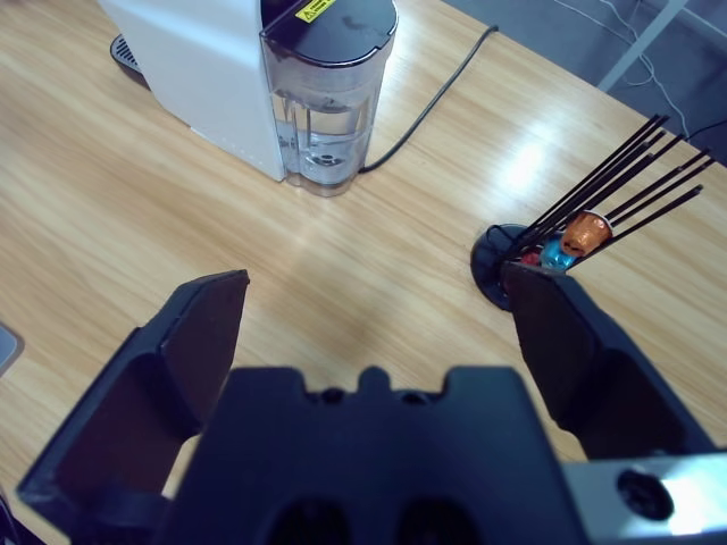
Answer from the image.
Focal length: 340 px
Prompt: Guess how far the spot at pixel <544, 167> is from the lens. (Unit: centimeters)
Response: It's 45.1cm away.

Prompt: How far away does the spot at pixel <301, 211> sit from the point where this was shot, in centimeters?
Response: The depth is 38.2cm.

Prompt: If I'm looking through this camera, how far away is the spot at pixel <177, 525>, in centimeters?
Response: Looks like 3.9cm.

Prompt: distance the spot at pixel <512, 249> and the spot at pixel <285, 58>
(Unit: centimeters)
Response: That's roughly 29.4cm.

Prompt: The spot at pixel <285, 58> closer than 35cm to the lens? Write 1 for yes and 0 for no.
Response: 1

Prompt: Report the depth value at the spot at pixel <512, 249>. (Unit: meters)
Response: Somewhere near 0.388m.

